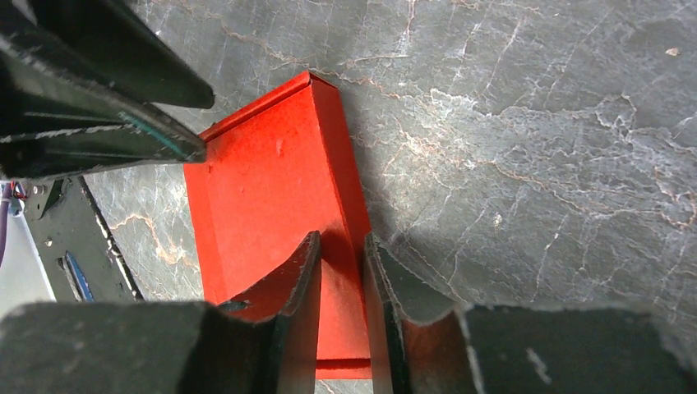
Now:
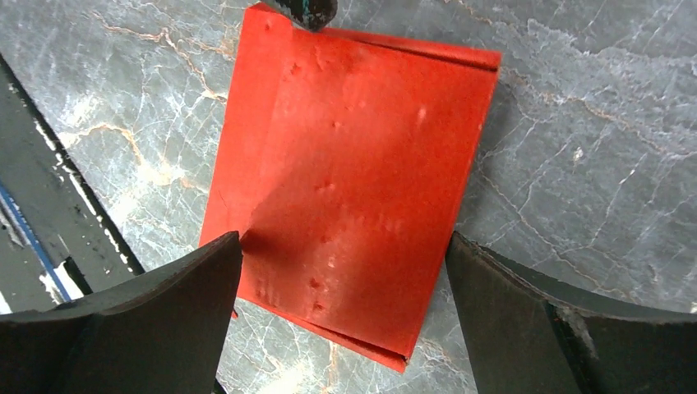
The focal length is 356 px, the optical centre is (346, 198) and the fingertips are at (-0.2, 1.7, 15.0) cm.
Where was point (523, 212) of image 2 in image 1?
[453, 283]
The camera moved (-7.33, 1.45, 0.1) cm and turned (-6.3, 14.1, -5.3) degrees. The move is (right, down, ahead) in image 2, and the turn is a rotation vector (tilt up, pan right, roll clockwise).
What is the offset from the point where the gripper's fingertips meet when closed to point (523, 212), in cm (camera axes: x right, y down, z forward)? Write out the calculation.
Match in image 1: (453, 283)
Lens distortion: small
Without the rotation = (453, 283) rotated by (6.3, -14.1, 5.3) degrees = (355, 245)
Shift in x = 355 − 523 = -168 px
Pixels from centre = 355 − 346 = 9 px
Depth = (focal length × move right − pixels from centre × move ahead) ÷ shift = (356 × (-7.33) − 9 × 0.1) ÷ (-168) = (-2609.48 − 0.9) ÷ (-168) = -2610.38 ÷ (-168) = 15.5 cm
Right of the camera = (x − centre x) × depth ÷ focal length = (523 − 346) × 15.5 ÷ 356 = 7.7 cm
Down from the camera = (y − centre y) × depth ÷ focal length = (212 − 198) × 15.5 ÷ 356 = 0.6 cm
From the fingertips = (right, down, depth) − fingertips = (7.7, 0.6, 15.5) − (-0.2, 1.7, 15.0) = (7.9, -1.1, 0.5) cm
Would the fingertips close on that exact spot? no
